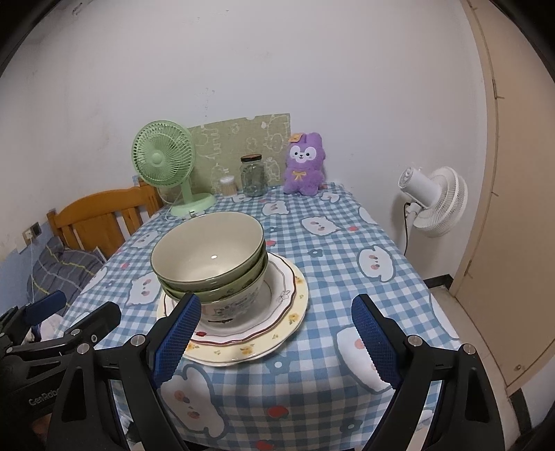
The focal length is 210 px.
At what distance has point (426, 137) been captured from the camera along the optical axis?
2.236 feet

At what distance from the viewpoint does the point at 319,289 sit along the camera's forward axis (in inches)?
12.58

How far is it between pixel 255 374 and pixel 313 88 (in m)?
0.819

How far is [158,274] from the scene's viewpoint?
0.578 feet

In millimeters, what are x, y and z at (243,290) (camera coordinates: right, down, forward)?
(-30, 48, 195)

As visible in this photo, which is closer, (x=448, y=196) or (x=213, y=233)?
(x=213, y=233)

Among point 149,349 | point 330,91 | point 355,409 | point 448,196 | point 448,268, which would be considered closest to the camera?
point 149,349

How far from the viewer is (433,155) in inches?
28.38

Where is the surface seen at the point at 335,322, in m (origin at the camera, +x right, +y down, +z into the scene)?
(0.079, 0.112, 0.262)

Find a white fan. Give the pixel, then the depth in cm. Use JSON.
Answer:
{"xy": [433, 201], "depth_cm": 61.2}

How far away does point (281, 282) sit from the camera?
278 millimetres

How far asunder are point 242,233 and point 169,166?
0.442 meters

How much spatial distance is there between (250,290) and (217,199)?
0.608m

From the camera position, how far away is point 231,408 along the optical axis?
6.69 inches

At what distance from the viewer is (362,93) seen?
61.7 cm

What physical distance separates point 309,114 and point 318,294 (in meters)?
0.642

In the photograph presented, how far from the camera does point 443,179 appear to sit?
593 mm

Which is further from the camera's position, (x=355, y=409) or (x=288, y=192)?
(x=288, y=192)
